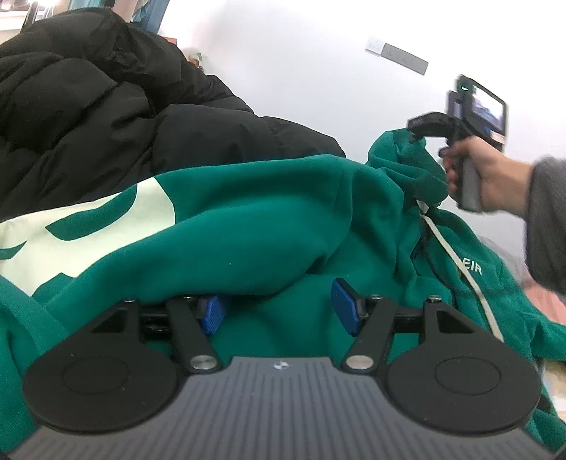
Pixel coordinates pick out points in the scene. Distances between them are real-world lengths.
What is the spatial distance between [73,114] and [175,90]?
27.7cm

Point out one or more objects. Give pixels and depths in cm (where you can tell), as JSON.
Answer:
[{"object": "black puffer jacket", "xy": [106, 116], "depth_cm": 19.8}, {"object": "white wall", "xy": [300, 63], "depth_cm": 135.9}, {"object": "green hoodie", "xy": [265, 226]}, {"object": "white drawstring", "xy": [460, 265]}]

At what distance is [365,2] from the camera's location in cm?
109.3

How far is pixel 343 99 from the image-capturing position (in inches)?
54.00

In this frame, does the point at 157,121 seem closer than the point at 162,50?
Yes

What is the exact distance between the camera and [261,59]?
1.41m

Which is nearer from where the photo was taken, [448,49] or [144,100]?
[144,100]

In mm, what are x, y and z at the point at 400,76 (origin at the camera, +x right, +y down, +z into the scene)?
(665, -825, 1223)

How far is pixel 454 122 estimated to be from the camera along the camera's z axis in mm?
271

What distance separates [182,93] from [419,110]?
1328mm

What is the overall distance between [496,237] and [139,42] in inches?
77.40

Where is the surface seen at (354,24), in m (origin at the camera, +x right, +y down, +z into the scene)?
(0.414, -1.150, 1.175)

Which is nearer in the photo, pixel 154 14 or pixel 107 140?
pixel 107 140

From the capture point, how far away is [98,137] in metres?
0.19

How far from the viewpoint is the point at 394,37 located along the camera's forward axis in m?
1.14

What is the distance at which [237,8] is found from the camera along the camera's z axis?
51.29 inches

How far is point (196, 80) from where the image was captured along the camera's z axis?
46.0 cm

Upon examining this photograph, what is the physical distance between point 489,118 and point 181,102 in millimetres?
510
